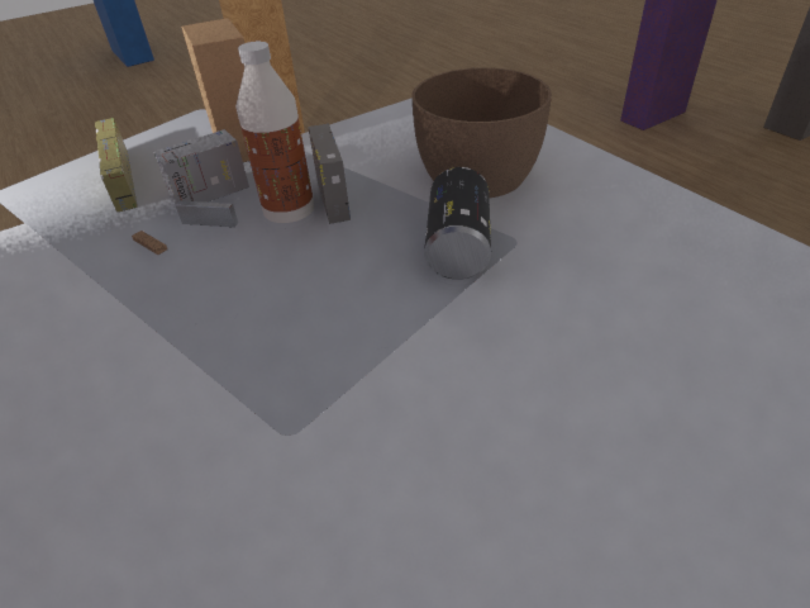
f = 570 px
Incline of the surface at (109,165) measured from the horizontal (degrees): 0°
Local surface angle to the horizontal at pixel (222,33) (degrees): 1°
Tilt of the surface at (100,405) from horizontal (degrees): 0°
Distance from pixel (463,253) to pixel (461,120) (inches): 6.3 inches
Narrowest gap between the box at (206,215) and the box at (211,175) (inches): 0.8 inches
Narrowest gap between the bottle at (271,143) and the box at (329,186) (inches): 0.4 inches
